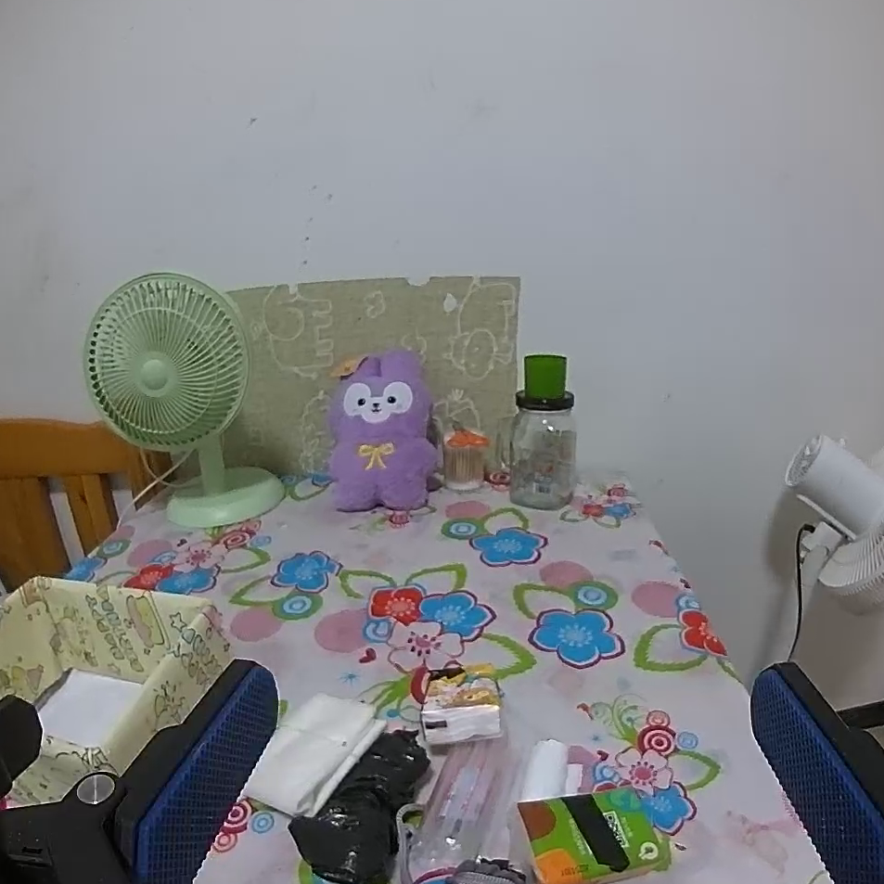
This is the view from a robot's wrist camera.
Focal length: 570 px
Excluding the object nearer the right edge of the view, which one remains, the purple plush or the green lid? the purple plush
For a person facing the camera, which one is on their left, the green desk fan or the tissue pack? the tissue pack
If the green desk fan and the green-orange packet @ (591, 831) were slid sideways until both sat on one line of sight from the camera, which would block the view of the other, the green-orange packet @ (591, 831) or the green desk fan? the green-orange packet
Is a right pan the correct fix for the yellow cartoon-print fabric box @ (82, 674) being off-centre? no
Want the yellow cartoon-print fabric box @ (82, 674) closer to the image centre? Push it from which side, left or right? left
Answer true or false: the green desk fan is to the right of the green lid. false
